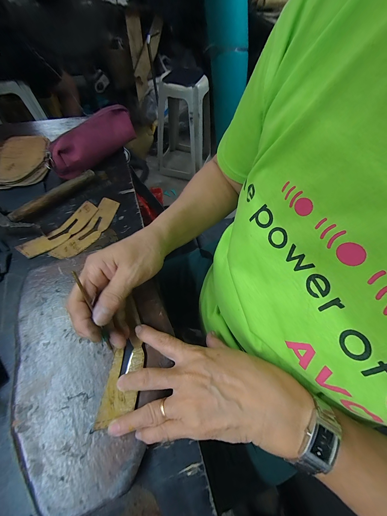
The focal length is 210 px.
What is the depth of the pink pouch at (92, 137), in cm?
45.2
